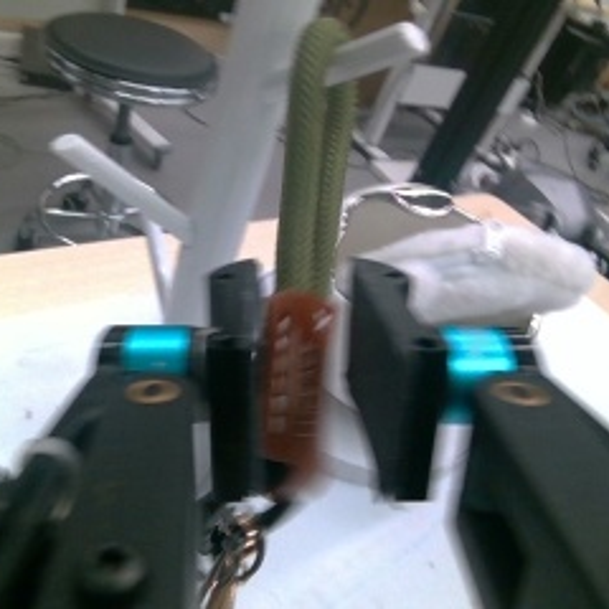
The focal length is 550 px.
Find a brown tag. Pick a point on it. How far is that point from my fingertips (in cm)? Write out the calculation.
Where the fingertips would meet: at (303, 341), depth ≈ 11.4 cm
Brown tag: at (290, 381), depth ≈ 9.7 cm
Ahead = object depth - fingertip depth = 9.7 - 11.4 = -1.7 cm
Right of the fingertips ≈ -0.4 cm
Down from the fingertips ≈ 0.6 cm
Straight-line distance = √(ahead² + right² + down²) = √((-1.7)² + (-0.4)² + 0.6²) = 1.8 cm
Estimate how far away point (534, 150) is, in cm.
273.5
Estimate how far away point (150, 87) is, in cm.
90.7
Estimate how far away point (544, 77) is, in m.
3.23
